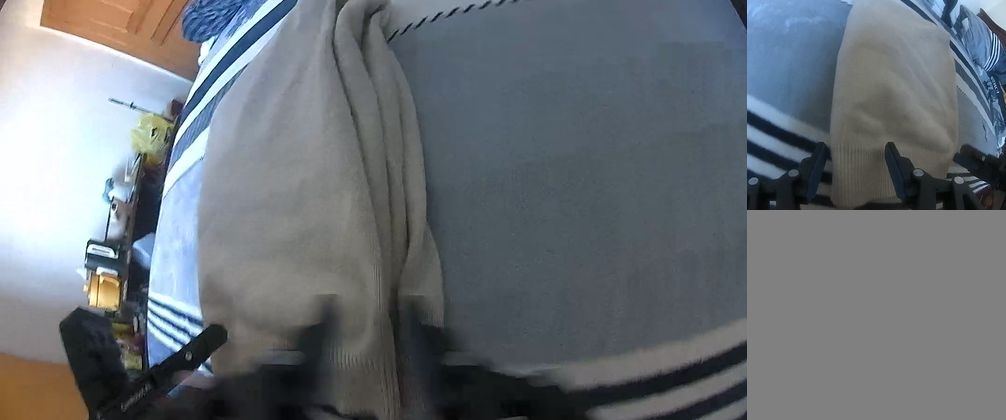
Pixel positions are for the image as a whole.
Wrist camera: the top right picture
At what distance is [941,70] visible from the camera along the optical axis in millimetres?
217

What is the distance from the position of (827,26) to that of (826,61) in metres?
0.065

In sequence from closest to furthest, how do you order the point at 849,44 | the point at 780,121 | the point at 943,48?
the point at 780,121
the point at 849,44
the point at 943,48

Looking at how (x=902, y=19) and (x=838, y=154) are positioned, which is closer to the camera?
(x=838, y=154)

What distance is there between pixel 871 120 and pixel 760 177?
11.4 centimetres

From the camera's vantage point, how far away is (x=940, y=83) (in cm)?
20.8

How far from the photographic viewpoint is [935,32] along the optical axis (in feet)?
0.792

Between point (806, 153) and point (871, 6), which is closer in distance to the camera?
point (806, 153)

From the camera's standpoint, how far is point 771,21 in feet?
0.396

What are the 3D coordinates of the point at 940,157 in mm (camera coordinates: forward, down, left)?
(181, 74, -94)

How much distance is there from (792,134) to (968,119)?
440 millimetres

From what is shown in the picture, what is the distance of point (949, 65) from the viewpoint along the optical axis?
234mm

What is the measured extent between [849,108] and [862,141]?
3.0 centimetres

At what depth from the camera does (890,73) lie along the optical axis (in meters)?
0.151

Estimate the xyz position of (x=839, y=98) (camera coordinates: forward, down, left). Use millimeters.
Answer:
(118, -5, 31)

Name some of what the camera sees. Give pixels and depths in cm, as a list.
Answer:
- bed blanket (754, 50): 10.2 cm
- beige sweater (893, 91): 14.5 cm

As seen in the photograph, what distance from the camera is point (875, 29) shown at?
0.160m

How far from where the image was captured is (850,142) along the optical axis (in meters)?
0.111
